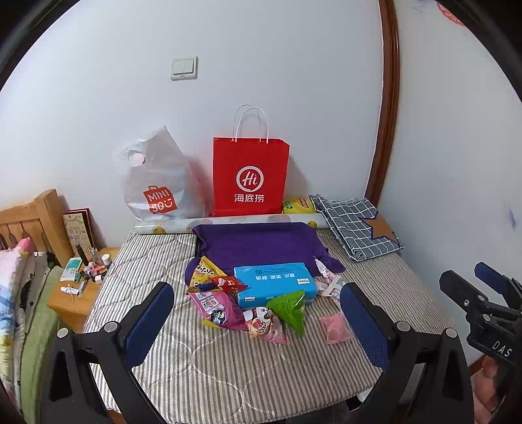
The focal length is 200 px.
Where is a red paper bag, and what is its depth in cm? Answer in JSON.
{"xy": [249, 167], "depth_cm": 59.1}
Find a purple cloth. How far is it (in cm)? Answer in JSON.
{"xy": [229, 245], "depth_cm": 56.0}
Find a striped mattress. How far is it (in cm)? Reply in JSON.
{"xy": [202, 374], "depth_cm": 24.9}
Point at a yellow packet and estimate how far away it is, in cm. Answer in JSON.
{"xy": [205, 270], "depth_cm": 38.8}
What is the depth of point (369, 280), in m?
0.46
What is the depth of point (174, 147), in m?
0.51
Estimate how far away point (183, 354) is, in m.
0.28
